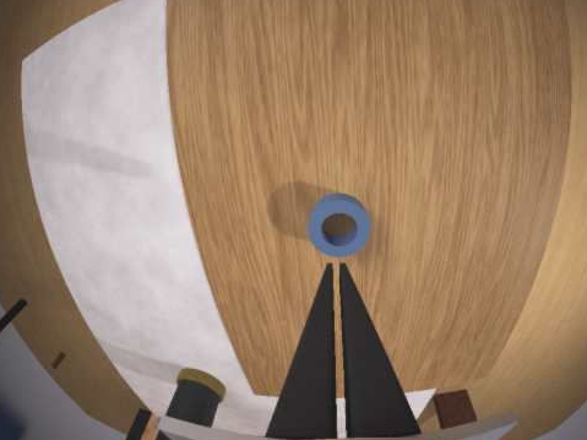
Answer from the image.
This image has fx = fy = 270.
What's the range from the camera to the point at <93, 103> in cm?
22.8 centimeters

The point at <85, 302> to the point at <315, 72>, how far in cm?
50.7 centimeters

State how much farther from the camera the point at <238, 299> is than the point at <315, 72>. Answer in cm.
10.5 centimeters

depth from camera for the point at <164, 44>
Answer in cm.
19.8 centimeters

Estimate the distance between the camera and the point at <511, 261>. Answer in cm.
23.7 centimeters

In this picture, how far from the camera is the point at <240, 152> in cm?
23.1 centimeters

